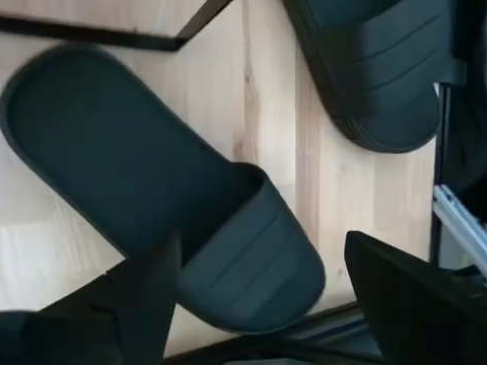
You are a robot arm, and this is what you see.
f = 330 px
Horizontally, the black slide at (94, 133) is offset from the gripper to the left.
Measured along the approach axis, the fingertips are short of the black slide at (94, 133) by 10.1 cm.
